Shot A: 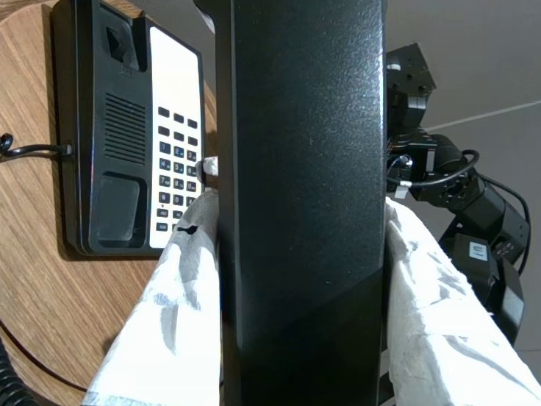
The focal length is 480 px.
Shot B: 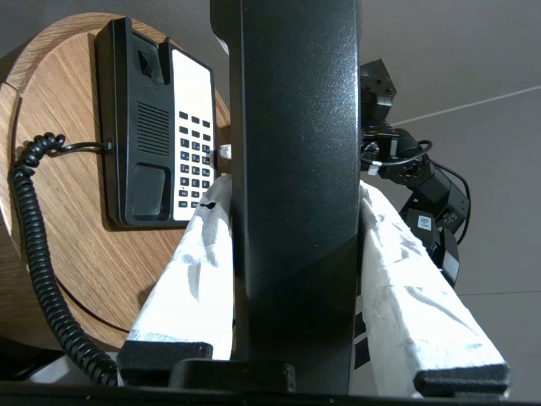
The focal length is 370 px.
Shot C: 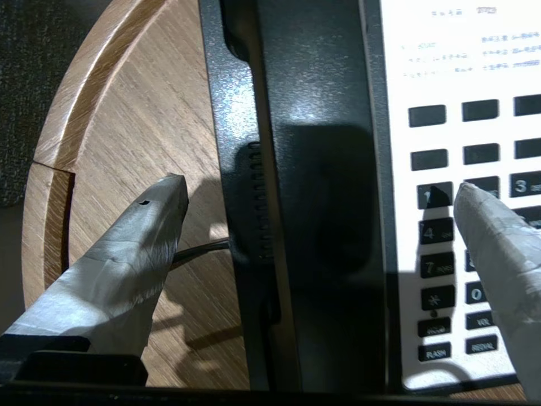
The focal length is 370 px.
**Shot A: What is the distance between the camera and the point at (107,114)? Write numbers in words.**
Three hundred seventy-seven millimetres.

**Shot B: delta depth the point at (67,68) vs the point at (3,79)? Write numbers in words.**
Fifty-eight millimetres.

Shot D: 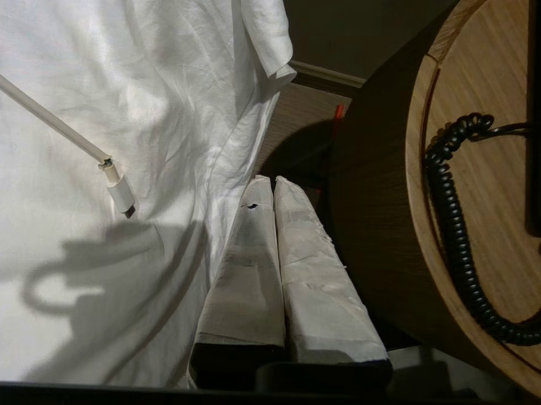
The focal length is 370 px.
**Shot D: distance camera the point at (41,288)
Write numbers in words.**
One hundred seventy-nine millimetres.

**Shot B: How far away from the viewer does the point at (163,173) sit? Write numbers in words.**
Four hundred three millimetres.

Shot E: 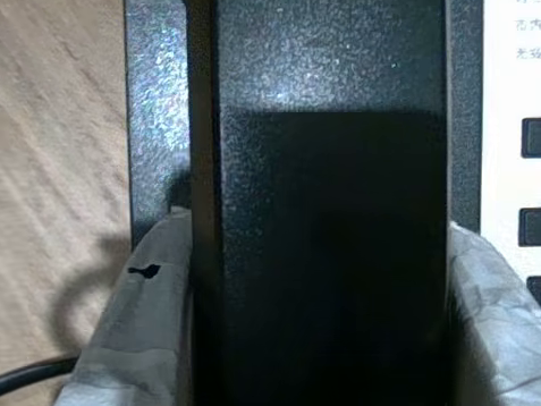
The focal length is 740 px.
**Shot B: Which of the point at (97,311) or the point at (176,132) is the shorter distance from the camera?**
The point at (97,311).

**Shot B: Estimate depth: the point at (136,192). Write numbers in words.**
Three hundred sixty-nine millimetres.

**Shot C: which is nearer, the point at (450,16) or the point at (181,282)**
The point at (450,16).

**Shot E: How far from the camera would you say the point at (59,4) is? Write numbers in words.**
One hundred ninety-nine millimetres.

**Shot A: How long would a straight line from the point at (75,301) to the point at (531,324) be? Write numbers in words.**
Eight hundred ninety-eight millimetres.

